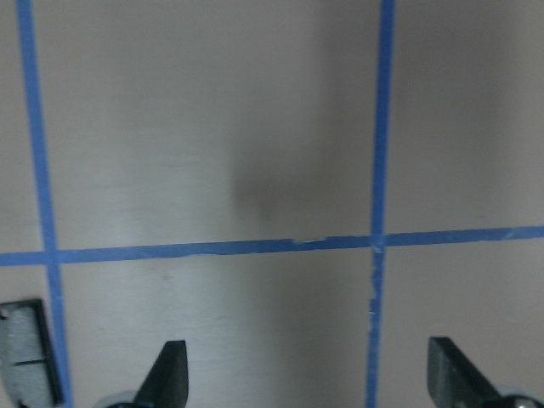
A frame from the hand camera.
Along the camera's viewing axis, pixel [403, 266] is 0.301 m out.
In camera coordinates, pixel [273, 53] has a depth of 0.264 m.
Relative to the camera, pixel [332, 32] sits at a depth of 0.264 m.
